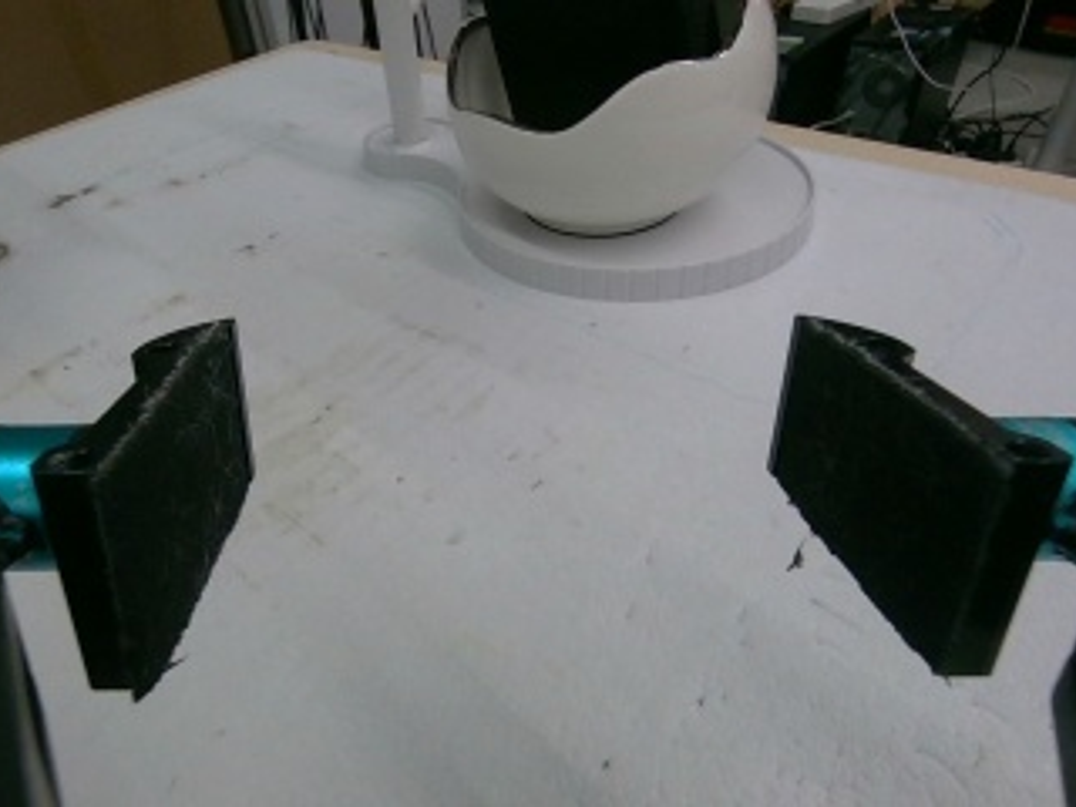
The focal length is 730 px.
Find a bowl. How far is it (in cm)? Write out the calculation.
Location: (600, 176)
Edges: (454, 131), (766, 112)
Size in the image = sqrt((766 - 454)**2 + (131 - 112)**2) = 313 px
Actual size ~ 12.1 cm
Distance from the camera = focal length * actual size / size in the image = 730 * 12.1 / 313 = 28.2 cm
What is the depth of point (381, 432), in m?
0.25
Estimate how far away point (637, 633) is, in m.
0.18
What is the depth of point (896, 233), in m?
0.32
